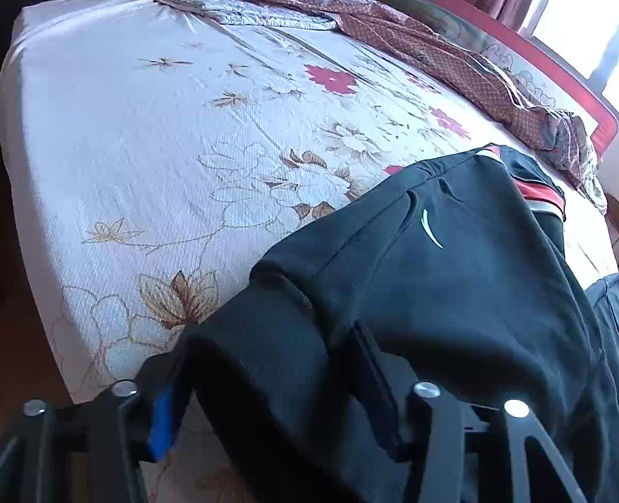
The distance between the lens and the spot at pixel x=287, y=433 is 9 centimeters.
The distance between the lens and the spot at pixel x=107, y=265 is 13 centimeters.
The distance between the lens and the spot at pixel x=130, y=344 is 12 centimeters.
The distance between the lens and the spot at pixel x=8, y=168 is 15 centimeters.
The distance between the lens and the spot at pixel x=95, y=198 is 15 centimeters.
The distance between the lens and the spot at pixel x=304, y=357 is 10 centimeters.
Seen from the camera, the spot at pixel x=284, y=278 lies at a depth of 12 centimeters.
